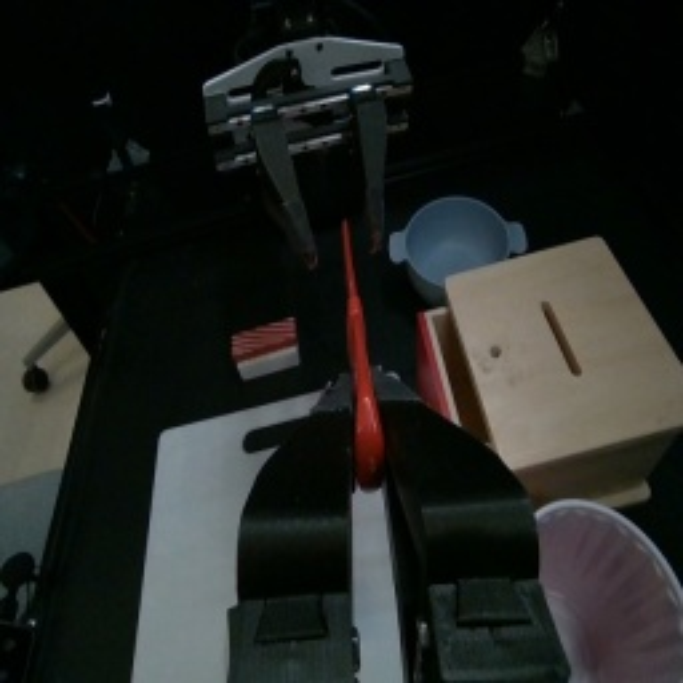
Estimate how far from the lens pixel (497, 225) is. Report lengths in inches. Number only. 19.2
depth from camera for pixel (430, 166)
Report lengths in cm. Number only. 62.4
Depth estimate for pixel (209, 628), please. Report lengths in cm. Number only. 36.0
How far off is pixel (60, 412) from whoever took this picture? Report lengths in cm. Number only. 132.3
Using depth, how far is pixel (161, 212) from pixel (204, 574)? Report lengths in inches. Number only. 17.0
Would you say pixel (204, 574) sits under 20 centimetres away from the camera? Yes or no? no
